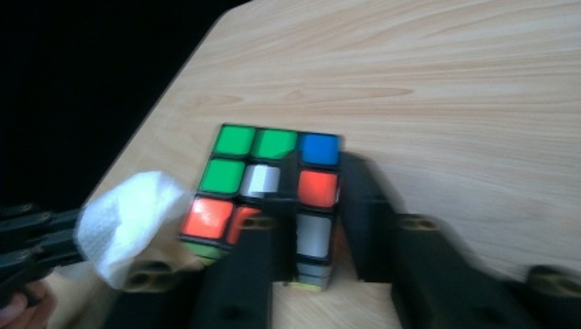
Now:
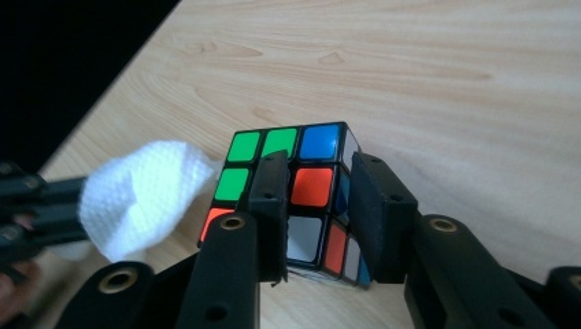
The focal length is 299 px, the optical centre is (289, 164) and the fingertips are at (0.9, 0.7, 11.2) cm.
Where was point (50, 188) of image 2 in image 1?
[57, 218]
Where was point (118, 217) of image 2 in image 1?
[108, 236]
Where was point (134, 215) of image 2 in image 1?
[120, 233]
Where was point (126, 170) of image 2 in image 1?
[114, 198]
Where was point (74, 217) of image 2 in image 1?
[73, 238]
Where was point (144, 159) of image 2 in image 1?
[128, 188]
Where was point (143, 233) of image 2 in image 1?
[125, 247]
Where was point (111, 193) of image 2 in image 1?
[102, 217]
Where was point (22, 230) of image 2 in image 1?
[32, 253]
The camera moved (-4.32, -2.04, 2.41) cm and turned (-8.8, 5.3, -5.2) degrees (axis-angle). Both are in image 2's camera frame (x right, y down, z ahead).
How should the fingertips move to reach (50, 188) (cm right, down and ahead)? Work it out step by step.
Same point in image 1: (57, 218)
Lens distortion: small
Without the rotation = (57, 218) rotated by (8.8, -5.3, 5.2) degrees = (10, 150)
Disparity in x = 10 − 50 = -40 px
Pixels from centre = 10 − 289 = -279 px
Depth = (focal length × move right − pixels from centre × move ahead) / disparity = (299 × (-4.32) − (-279) × 2.41) / (-40) = (-1291.68 − (-672.39)) / (-40) = -619.29 / (-40) = 15.5 cm
Right of the camera ≈ -12.6 cm
Down from the camera ≈ 1.3 cm
From the fingertips = (right, down, depth) − fingertips = (-12.6, 1.3, 15.5) − (0.9, 0.7, 11.2) = (-13.5, 0.6, 4.3) cm
Would the fingertips close on that exact spot? no
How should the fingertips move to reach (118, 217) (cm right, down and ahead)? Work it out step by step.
Same point in image 1: (108, 236)
Lens distortion: small
Without the rotation = (108, 236) rotated by (8.8, -5.3, 5.2) degrees = (68, 173)
Disparity in x = 68 − 118 = -50 px
Pixels from centre = 68 − 289 = -221 px
Depth = (focal length × move right − pixels from centre × move ahead) / disparity = (299 × (-4.32) − (-221) × 2.41) / (-50) = (-1291.68 − (-532.61)) / (-50) = -759.07 / (-50) = 15.2 cm
Right of the camera = (x − centre x) × depth / focal length = (118 − 289) × 15.2 / 299 = -8.7 cm
Down from the camera = (y − centre y) × depth / focal length = (217 − 164) × 15.2 / 299 = 2.7 cm
From the fingertips = (right, down, depth) − fingertips = (-8.7, 2.7, 15.2) − (0.9, 0.7, 11.2) = (-9.6, 2.0, 4.0) cm
Would the fingertips close on that exact spot? no
